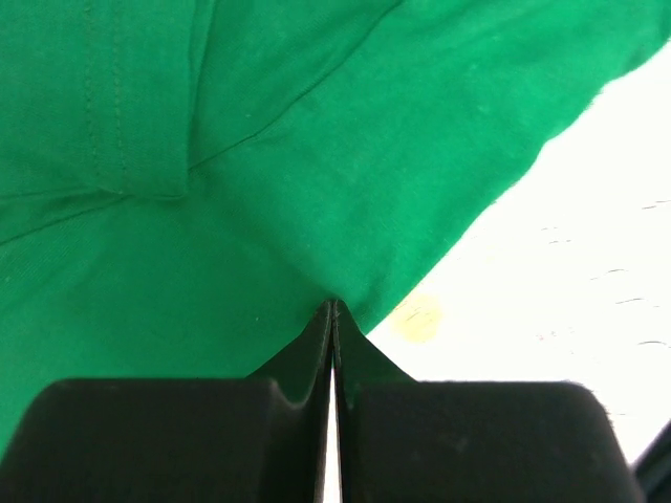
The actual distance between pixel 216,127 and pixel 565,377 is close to 19.8 centimeters.
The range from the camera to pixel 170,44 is 11.6 centimeters.
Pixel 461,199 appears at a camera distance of 15.5 centimeters.
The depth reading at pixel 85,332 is 12.5 centimeters.
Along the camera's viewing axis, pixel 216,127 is 12.5 centimeters out.
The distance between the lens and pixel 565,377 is 20.5 centimeters.
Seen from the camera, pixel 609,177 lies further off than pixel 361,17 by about 5.6 centimeters.
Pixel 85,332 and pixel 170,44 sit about 8.9 centimeters from each other.
